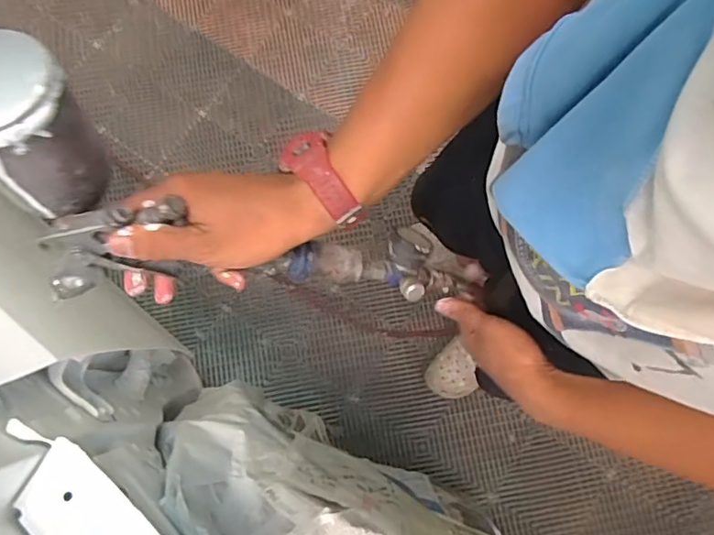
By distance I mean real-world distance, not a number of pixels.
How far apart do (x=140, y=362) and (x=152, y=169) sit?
2.929 ft

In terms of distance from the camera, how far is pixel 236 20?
1677 millimetres

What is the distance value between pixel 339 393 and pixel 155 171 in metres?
0.797

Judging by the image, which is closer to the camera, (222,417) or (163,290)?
(163,290)

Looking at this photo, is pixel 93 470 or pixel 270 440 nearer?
pixel 93 470

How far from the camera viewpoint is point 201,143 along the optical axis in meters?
1.604

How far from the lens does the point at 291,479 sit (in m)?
0.732

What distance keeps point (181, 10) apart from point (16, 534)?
1.557m

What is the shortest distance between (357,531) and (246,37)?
1422 mm

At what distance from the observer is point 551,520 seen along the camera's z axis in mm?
1314

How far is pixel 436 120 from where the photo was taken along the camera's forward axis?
1.273 ft

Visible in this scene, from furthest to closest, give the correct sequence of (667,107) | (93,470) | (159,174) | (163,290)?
(159,174), (93,470), (163,290), (667,107)

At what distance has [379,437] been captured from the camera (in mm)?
1373

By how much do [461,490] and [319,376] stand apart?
0.432 m

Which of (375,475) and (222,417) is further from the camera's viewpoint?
(375,475)

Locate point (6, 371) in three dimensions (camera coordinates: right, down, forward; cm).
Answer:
(-33.0, 9.8, 53.7)

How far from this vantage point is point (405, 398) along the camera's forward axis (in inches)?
55.27

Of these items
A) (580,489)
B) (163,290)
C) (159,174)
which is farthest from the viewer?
(159,174)

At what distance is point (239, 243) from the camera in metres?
0.387

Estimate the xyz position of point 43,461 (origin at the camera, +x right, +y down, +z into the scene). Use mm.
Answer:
(-289, 179, 527)

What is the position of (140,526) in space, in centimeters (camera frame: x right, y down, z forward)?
(-20.5, 24.5, 53.8)

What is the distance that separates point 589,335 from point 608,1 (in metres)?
0.287

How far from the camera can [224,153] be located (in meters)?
1.612
